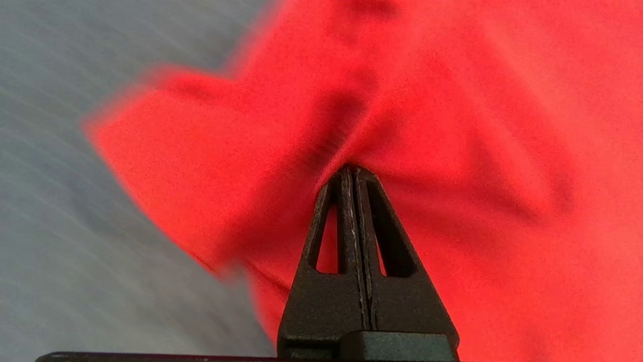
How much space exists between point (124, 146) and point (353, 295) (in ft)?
0.315

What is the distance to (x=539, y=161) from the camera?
129 millimetres

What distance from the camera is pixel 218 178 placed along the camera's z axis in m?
0.118

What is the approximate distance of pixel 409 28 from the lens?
125mm

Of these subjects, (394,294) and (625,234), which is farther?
(625,234)

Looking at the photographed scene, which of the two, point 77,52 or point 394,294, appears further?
point 77,52

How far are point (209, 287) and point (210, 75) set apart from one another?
3.16 inches

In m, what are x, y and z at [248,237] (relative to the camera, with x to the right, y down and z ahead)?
(-0.026, 0.019, 0.120)

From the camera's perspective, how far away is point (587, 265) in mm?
133

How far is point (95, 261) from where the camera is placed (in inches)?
4.75

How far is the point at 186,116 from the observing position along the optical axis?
0.118 meters

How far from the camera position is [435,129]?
12.6 cm

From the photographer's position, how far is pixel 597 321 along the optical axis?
13.4cm

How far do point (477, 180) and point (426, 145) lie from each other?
0.024 metres

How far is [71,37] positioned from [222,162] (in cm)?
7.3

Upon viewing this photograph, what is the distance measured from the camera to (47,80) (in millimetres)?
117

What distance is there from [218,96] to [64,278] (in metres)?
0.088

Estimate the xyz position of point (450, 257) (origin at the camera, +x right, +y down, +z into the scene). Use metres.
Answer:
(0.051, 0.028, 0.129)

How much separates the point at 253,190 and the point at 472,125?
8.7 cm

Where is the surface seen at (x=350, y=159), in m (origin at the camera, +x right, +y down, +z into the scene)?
(0.011, -0.010, 0.122)

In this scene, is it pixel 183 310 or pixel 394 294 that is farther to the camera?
pixel 183 310
